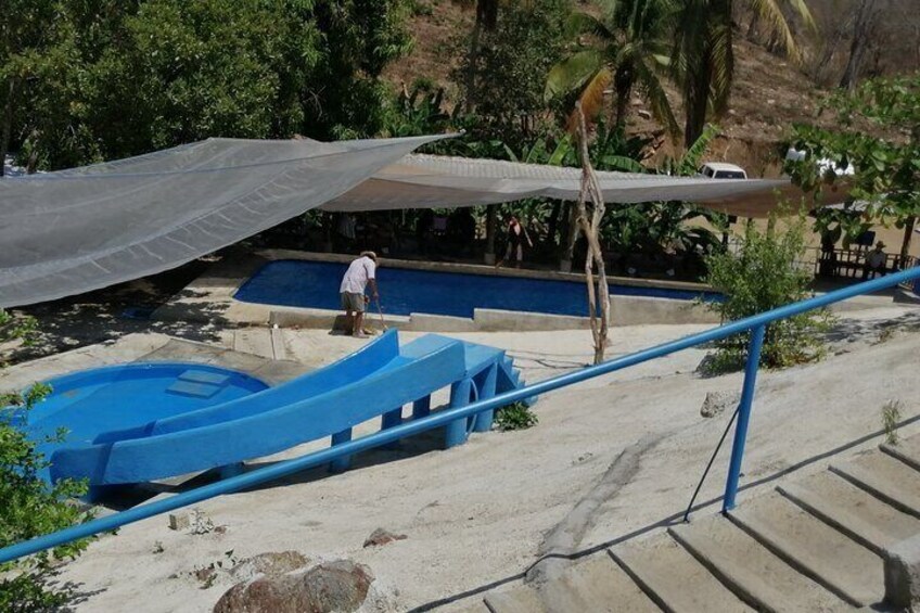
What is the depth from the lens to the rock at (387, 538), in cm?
598.0
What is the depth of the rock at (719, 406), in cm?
828.1
